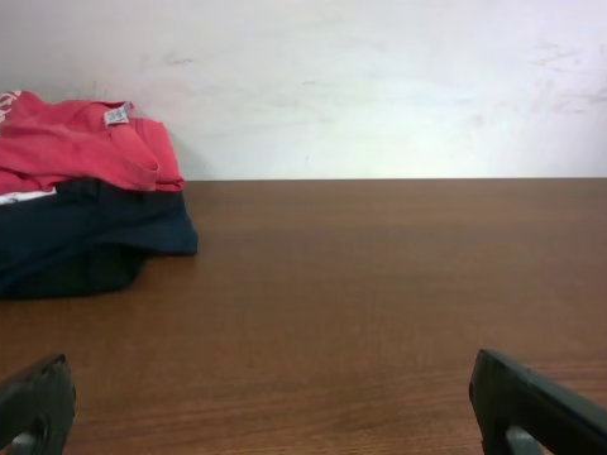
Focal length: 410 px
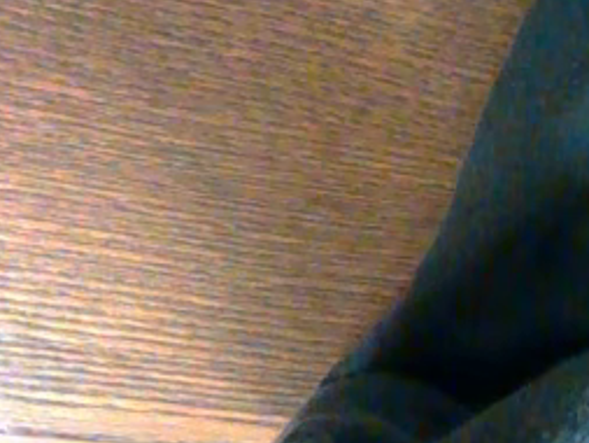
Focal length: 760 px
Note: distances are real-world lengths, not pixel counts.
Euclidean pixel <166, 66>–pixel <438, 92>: 2.2 inches.
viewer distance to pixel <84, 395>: 6.9 inches.
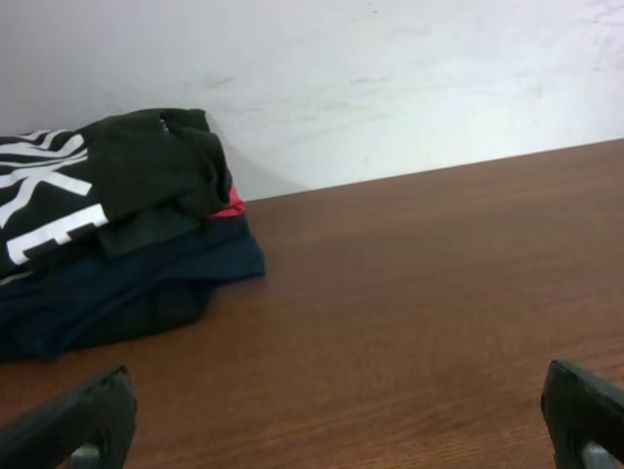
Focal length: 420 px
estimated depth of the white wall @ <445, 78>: 22.6 inches.
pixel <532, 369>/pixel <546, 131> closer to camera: Pixel <532, 369>.
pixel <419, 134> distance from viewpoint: 24.0 inches.
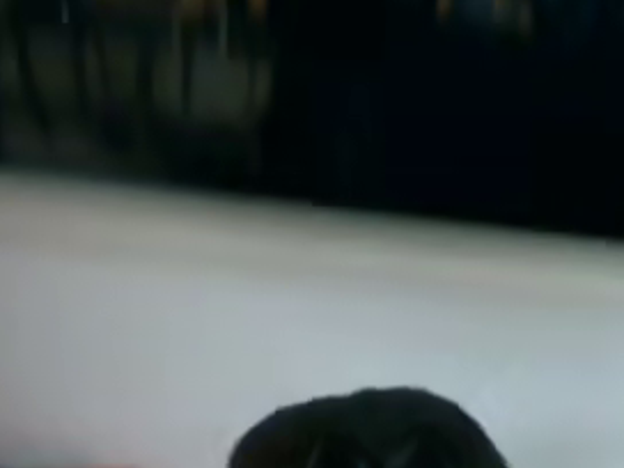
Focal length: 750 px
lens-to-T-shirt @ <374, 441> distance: 3.2 inches.
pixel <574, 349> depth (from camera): 26.4 inches.
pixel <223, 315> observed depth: 25.6 inches.
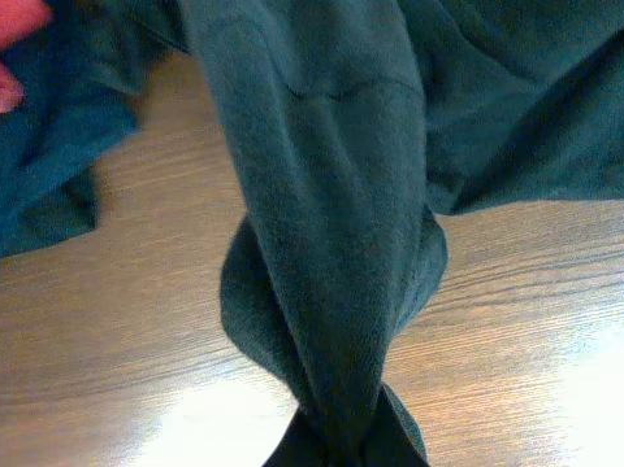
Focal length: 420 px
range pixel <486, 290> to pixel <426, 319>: 2.0 inches.
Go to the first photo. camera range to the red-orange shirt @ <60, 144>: 15.0 inches.
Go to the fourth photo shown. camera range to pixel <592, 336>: 26.1 inches.
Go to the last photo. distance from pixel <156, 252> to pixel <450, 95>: 10.4 inches.
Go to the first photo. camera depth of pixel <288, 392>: 11.7 inches.
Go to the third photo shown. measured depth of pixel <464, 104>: 23.5 inches.
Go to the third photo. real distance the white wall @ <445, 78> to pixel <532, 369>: 16.7 inches.
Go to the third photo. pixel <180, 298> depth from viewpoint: 15.3 inches.
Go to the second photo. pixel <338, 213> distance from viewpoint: 6.6 inches.
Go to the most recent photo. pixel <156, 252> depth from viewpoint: 14.5 inches.
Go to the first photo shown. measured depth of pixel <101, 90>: 20.7 inches.
